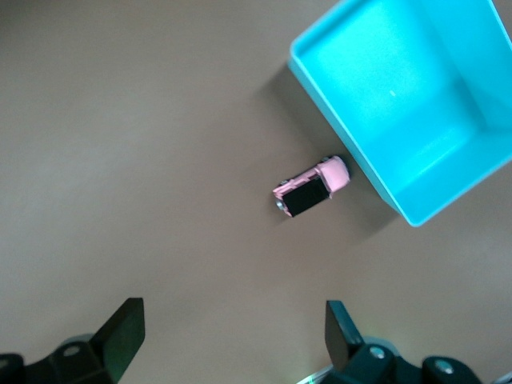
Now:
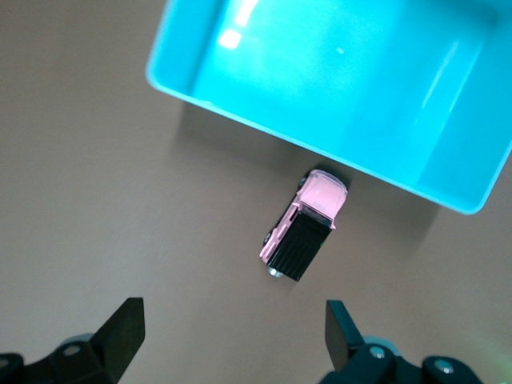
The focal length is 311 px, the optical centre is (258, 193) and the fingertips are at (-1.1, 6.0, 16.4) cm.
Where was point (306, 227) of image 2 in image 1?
[315, 188]
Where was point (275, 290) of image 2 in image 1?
[267, 219]
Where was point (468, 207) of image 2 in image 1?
[413, 221]
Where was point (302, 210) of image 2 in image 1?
[320, 176]
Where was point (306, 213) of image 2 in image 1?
[321, 179]
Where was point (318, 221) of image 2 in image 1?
[326, 188]
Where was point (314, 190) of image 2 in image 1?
[332, 168]
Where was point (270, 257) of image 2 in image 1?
[285, 194]
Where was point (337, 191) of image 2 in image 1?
[343, 176]
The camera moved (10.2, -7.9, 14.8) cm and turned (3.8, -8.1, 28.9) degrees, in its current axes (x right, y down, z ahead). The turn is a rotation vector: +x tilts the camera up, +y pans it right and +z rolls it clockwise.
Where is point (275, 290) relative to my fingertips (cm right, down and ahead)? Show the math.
Match in image 1: (267, 219)
Lens distortion: small
With the camera's turn undone = (267, 219) rotated by (-3.8, 8.1, -28.9) degrees = (327, 221)
Parallax in y = 221 − 290 = -69 px
Pixels from centre = 221 − 193 = 28 px
Depth = (focal length × move down − pixels from centre × move ahead) / parallax = (311 × (-7.9) − 28 × 14.8) / (-69) = (-2456.9 − 414.4) / (-69) = -2871.3 / (-69) = 41.6 cm
Right of the camera ≈ 2.4 cm
Down from the camera ≈ 13.1 cm
Offset = (right, down, depth) − fingertips = (2.4, 13.1, 41.6) − (-1.1, 6.0, 16.4) = (3.5, 7.1, 25.2) cm
If I closed now, would that point be between the fingertips? no
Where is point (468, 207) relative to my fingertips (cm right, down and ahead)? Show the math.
Match in image 1: (413, 221)
Lens distortion: small
With the camera's turn undone = (413, 221) rotated by (-3.8, 8.1, -28.9) degrees = (469, 147)
Parallax in y = 147 − 207 = -60 px
Pixels from centre = 147 − 193 = -46 px
Depth = (focal length × move down − pixels from centre × move ahead) / parallax = (311 × (-7.9) − (-46) × 14.8) / (-60) = (-2456.9 − (-680.8)) / (-60) = -1776.1 / (-60) = 29.6 cm
Right of the camera ≈ 20.3 cm
Down from the camera ≈ 1.4 cm
Offset = (right, down, depth) − fingertips = (20.3, 1.4, 29.6) − (-1.1, 6.0, 16.4) = (21.4, -4.6, 13.2) cm
If I closed now, would that point be between the fingertips? no
